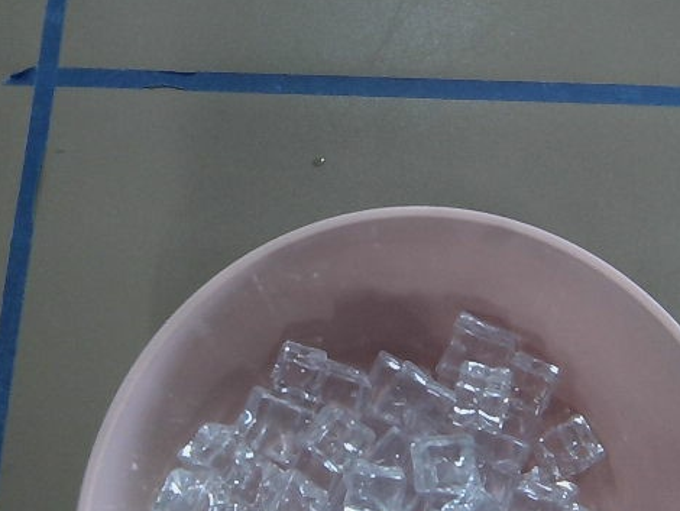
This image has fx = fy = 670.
Q1. Which has more distance from the camera: the surface at column 345, row 139 or the surface at column 624, row 304?
A1. the surface at column 345, row 139

Q2. what is distance of the surface at column 372, row 439 to the camera
Round it. Say it as you would aloud.
A2. ten inches

Q3. What's the length of the vector from the surface at column 10, row 256 to the surface at column 621, row 106? Round it. Say it as you would aloud.
A3. twelve inches

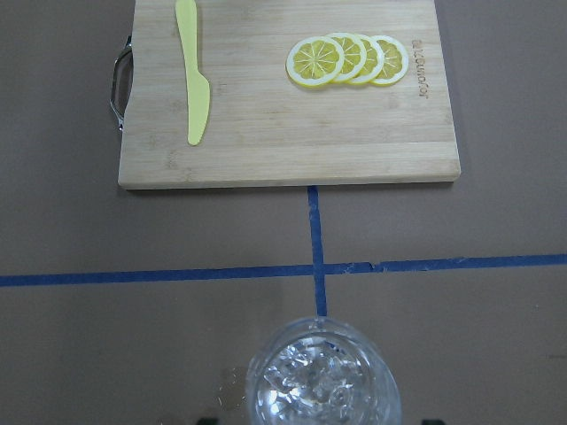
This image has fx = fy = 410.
Q4. what is distance of the surface at column 422, row 402 to the camera
Round it. Say it as you would aloud.
A4. fourteen inches

Q5. What's the length of the vector from the surface at column 87, row 231 to the surface at column 435, row 145? Round it. Say it as you would aloud.
A5. fourteen inches

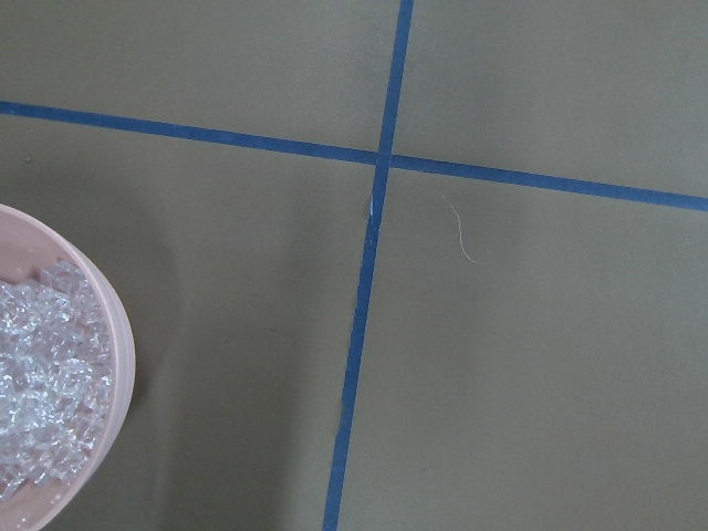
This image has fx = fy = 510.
Q6. what is distance of the surface at column 250, row 332 to the camera
Round it. Say it as you would aloud.
A6. fifteen inches

Q7. What's the length of the vector from the surface at column 489, row 141 to the surface at column 250, row 332? Round it. Say it as you would aloud.
A7. nine inches

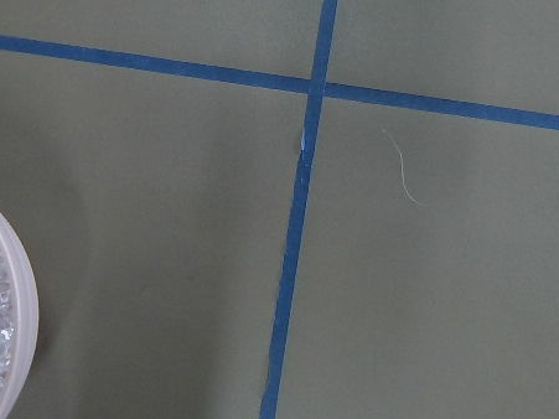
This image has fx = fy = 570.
Q8. what is distance of the surface at column 148, row 9 to the camera
Round it. Say it as you would aloud.
A8. sixteen inches

Q9. What's the length of the vector from the surface at column 252, row 149 to the surface at column 77, row 300? Round it. Say it as you would aloud.
A9. six inches

